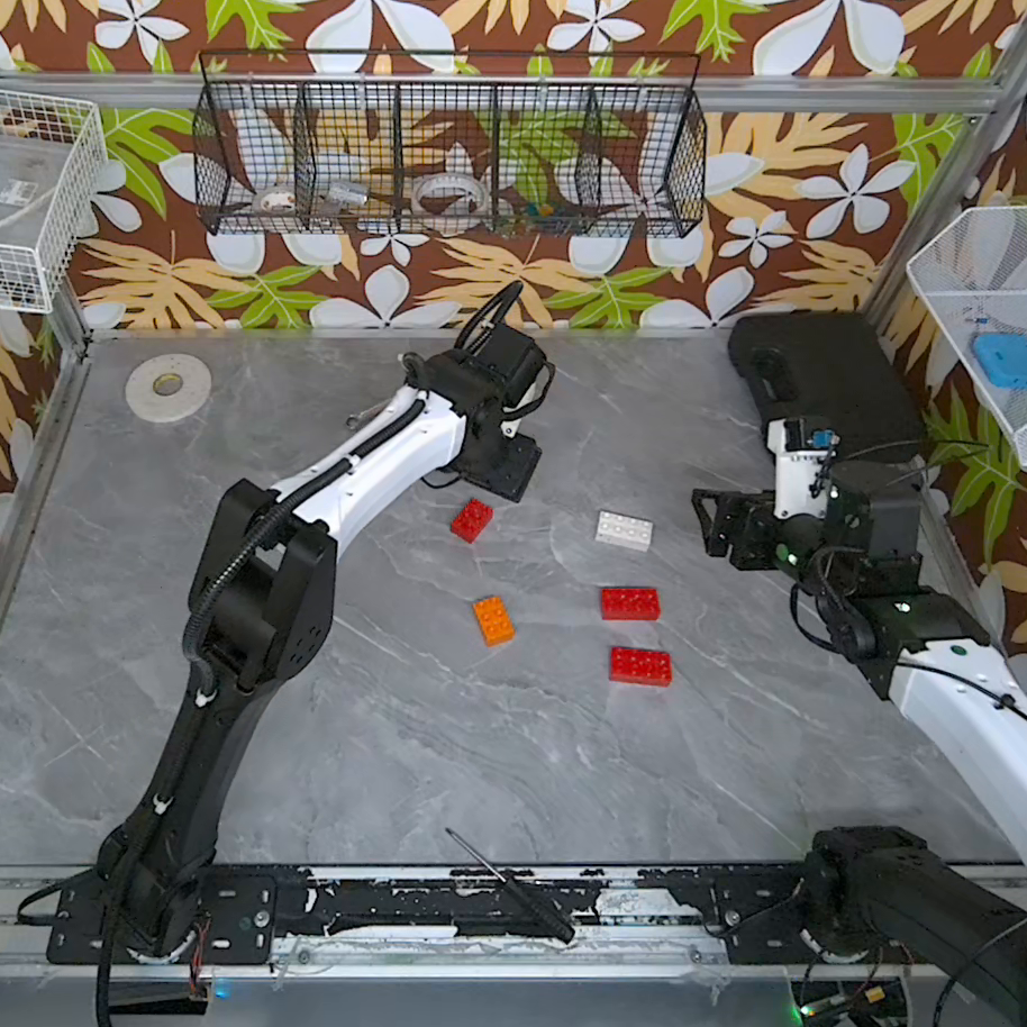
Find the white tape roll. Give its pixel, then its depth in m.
(164, 387), 1.157 m
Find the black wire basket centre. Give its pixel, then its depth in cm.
(401, 141), 98.3 cm
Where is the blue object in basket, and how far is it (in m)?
(1012, 360), 0.836 m
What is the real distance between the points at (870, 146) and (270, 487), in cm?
86.8
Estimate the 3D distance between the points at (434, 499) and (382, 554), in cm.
10.3
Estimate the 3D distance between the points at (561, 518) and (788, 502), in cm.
33.5
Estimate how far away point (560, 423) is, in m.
1.13
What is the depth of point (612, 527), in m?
1.00
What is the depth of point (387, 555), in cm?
100.0
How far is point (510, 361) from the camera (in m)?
0.78
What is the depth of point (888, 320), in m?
1.21
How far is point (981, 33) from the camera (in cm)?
91.2
